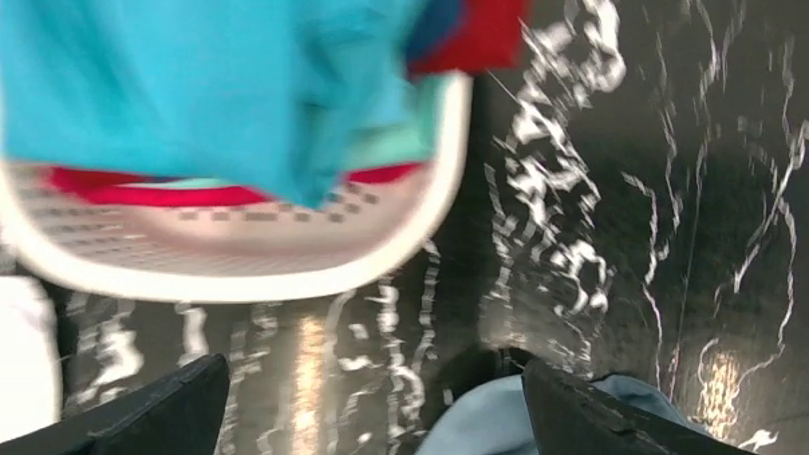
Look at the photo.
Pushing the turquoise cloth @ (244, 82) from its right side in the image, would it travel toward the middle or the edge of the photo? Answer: The edge.
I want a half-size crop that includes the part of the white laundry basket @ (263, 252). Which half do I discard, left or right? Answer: Right.
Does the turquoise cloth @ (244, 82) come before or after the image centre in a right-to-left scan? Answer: After.
